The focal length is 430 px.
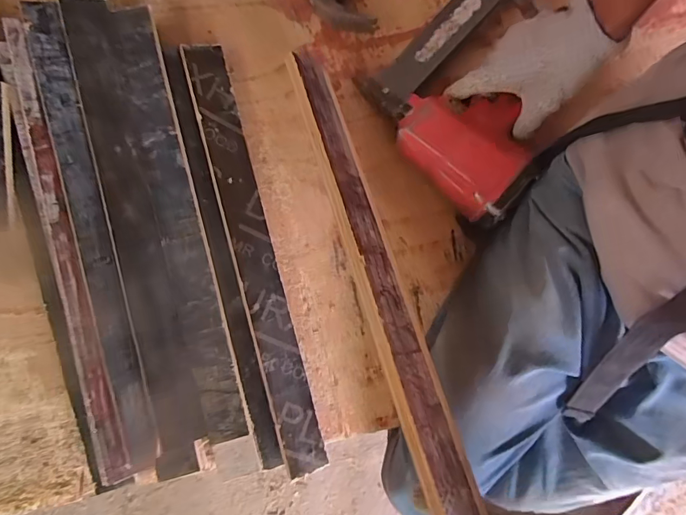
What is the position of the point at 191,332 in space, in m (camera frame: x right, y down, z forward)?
(-0.168, 0.084, 0.474)

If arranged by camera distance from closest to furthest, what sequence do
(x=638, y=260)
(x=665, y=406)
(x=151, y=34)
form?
(x=638, y=260)
(x=665, y=406)
(x=151, y=34)

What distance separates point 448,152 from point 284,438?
361 millimetres

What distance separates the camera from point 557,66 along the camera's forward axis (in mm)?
404

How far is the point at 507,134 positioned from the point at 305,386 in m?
0.38

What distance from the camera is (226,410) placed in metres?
0.47

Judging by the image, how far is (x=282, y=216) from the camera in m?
0.52

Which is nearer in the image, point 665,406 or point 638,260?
point 638,260

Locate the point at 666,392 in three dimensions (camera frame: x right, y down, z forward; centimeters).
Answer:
(32.2, 13.4, 42.7)

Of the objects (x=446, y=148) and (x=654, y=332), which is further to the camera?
(x=446, y=148)

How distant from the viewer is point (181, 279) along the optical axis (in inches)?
18.60

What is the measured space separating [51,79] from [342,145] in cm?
32.1

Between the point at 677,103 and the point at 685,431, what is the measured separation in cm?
32.5

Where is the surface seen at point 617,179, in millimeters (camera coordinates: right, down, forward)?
(238, -68, 373)

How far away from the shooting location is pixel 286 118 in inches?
20.88

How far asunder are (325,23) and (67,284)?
1.403ft

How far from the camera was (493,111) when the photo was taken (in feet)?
1.63

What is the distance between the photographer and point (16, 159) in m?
0.48

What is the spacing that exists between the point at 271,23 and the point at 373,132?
189mm

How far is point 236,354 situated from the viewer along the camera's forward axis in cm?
49.0

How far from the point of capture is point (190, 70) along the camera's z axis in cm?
49.1

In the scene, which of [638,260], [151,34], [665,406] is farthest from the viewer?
[151,34]
